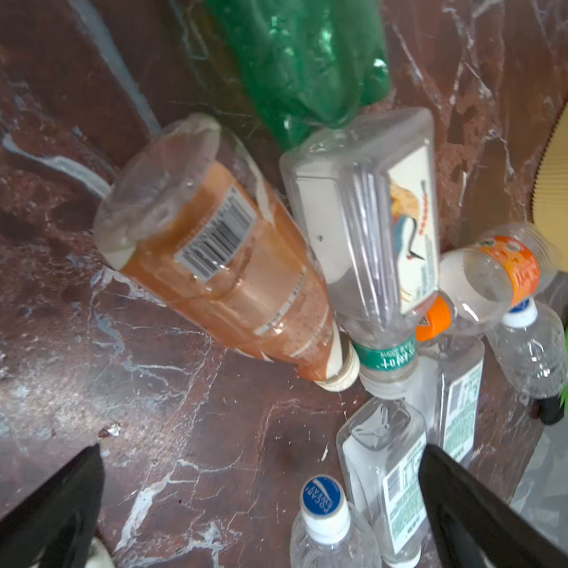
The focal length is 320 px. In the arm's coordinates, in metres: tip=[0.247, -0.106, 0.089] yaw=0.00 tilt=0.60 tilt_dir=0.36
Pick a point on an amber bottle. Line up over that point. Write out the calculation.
Amber bottle: pixel (225, 275)
Spot straight below the gripper: (166, 351)
Error right in the image ≈ 0.003 m
Error up in the image ≈ 0.049 m
Image right, in the arm's axes = (cos(yaw), sin(yaw)) = (cos(0.00), sin(0.00)) = (1.000, 0.000)
Image up, in the arm's axes = (-sin(yaw), cos(yaw)) = (0.000, 1.000)
Move = error right × image right + error up × image up = 0.003 × (1.000, 0.000) + 0.049 × (0.000, 1.000) = (0.003, 0.049) m
Goal = tip + move = (0.247, -0.106) + (0.003, 0.049) = (0.250, -0.057) m
Length of the move = √(0.003² + 0.049²) = 0.049 m
Lined up already (within 0.02 m)? 0.049 ≥ 0.02, so no
